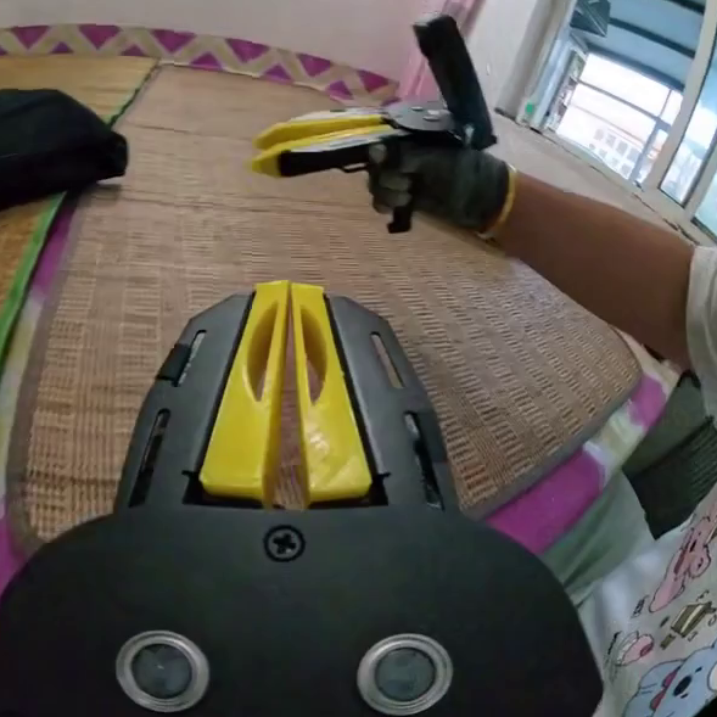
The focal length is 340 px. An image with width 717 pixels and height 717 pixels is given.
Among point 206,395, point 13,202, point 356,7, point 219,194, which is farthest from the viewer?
point 356,7

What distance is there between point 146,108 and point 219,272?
670 millimetres

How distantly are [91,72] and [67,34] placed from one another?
713mm

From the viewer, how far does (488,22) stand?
1.19 metres

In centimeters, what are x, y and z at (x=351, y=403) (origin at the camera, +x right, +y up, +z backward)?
(-0.2, -1.1, -8.6)

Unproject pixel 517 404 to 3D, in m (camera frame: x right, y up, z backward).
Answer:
(0.192, -0.061, -0.401)

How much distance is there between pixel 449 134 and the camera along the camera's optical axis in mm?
234

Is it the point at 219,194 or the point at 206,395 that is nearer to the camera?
the point at 206,395

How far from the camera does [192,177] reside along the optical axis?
1.471 feet

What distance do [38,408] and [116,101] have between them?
851 millimetres

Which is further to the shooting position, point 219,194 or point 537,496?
point 219,194

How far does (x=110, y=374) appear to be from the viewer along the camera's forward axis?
22.6 cm

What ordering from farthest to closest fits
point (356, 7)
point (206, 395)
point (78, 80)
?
point (356, 7) > point (78, 80) > point (206, 395)

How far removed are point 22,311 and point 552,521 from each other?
55.1 cm

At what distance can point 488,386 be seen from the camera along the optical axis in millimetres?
402

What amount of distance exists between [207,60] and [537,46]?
1.75m

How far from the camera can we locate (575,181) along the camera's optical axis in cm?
117.4

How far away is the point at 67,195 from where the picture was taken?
0.30m

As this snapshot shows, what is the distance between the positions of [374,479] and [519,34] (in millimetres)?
2039

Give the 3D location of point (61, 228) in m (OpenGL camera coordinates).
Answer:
(-0.343, 0.135, -0.279)

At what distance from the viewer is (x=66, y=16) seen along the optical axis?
2.181 feet

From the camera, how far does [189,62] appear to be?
1181 millimetres

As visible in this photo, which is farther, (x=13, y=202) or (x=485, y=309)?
(x=485, y=309)
